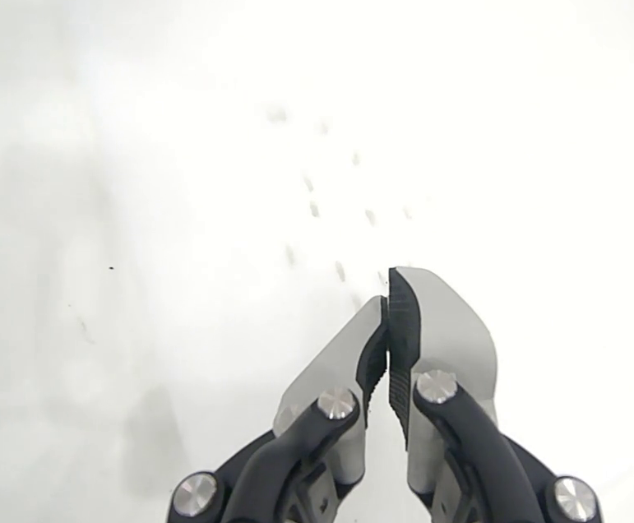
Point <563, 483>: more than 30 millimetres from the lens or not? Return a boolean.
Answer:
True
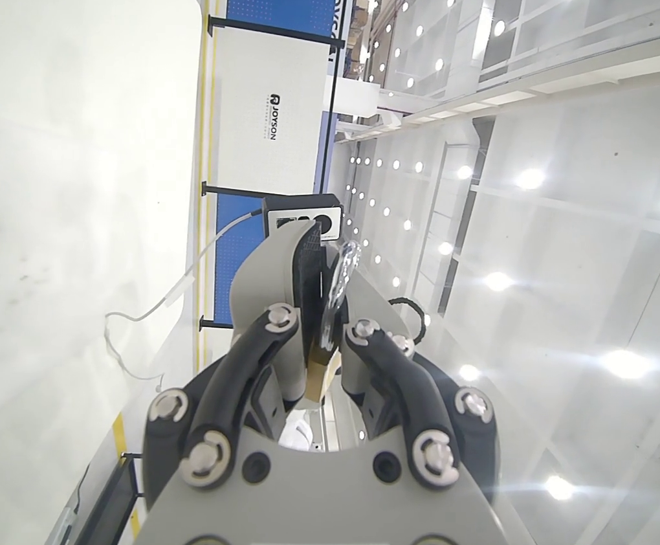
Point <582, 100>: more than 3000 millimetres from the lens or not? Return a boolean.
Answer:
True
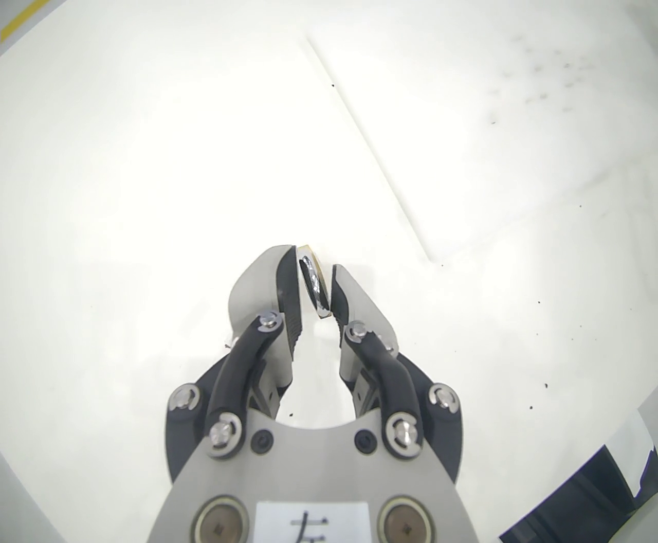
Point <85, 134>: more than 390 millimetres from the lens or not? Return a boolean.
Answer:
False
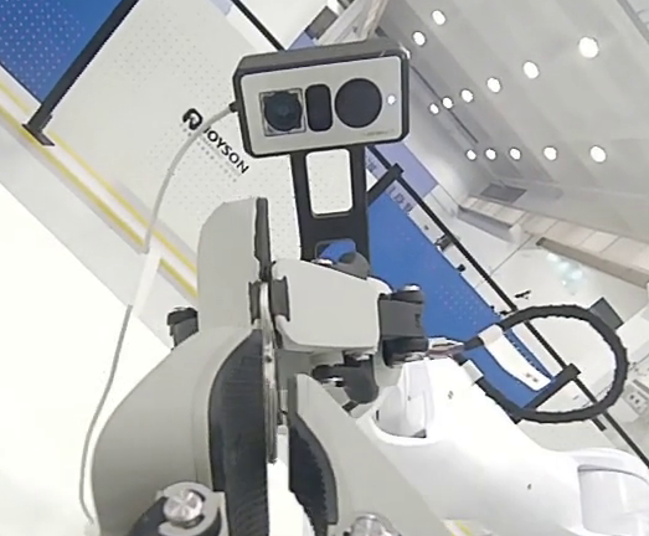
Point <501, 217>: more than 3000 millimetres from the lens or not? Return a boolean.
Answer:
True
